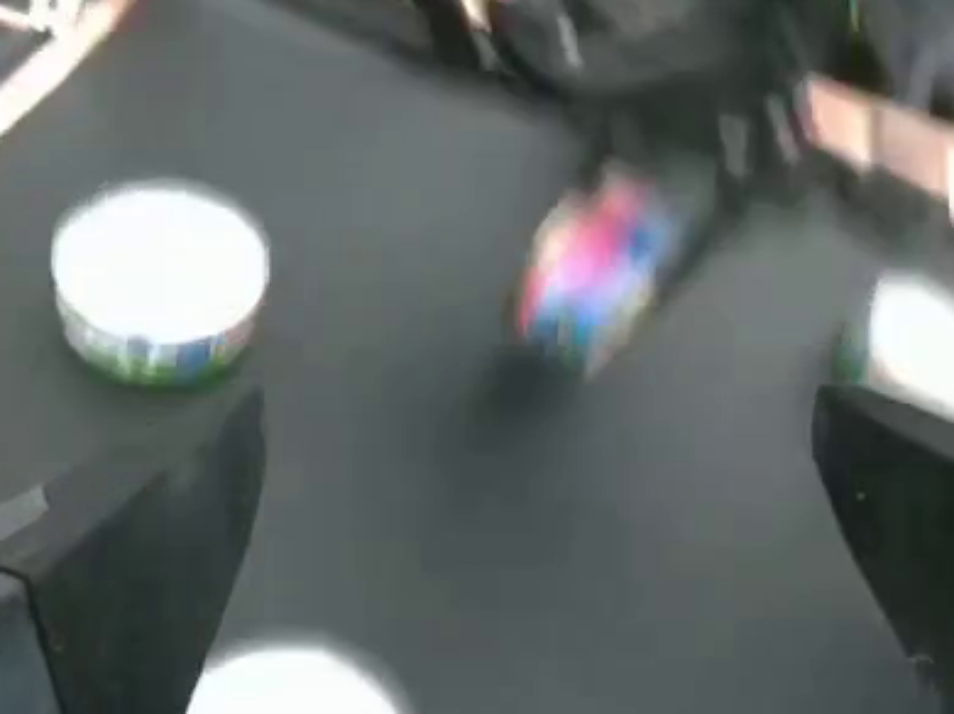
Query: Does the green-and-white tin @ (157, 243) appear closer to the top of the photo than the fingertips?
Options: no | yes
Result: yes
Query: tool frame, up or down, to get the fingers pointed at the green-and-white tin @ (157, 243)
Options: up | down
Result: down
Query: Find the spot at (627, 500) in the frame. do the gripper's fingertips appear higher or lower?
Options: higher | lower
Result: higher
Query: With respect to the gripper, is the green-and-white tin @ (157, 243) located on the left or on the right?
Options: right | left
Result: left
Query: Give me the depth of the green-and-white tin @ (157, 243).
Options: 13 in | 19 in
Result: 13 in
